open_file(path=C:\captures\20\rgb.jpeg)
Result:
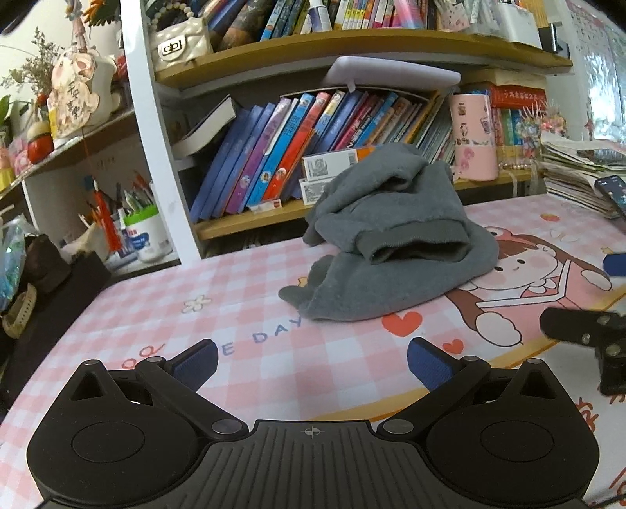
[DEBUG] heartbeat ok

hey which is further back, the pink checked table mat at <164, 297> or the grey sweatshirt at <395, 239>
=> pink checked table mat
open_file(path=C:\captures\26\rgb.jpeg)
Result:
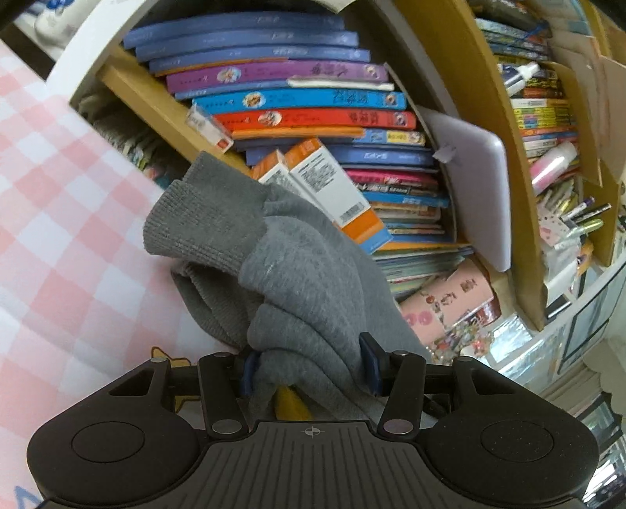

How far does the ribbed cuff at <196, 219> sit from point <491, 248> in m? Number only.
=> 0.377
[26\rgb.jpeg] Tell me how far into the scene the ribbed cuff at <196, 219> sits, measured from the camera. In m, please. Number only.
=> 0.132
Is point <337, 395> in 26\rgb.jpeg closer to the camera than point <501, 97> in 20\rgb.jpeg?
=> Yes.
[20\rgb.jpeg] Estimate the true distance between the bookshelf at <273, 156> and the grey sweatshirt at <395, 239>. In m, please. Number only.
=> 0.325
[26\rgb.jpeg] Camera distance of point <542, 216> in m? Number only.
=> 0.408
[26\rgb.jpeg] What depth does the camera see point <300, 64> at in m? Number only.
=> 0.250
